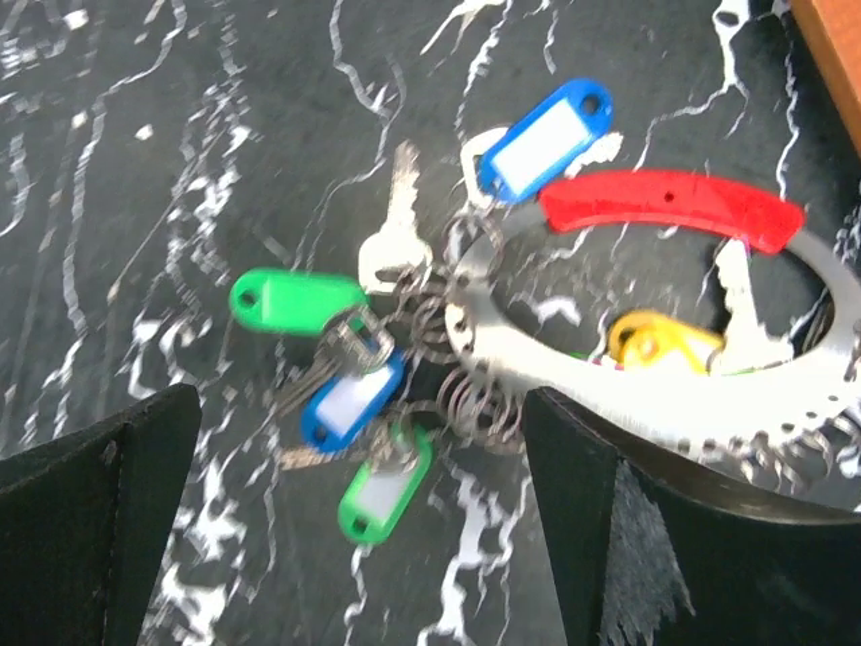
With respect to the fingers, the key seen at (754, 349) is located on the right.
I need to move sideways to line up with the blue tag seen at (564, 124), and the move is 6.6 cm to the right.
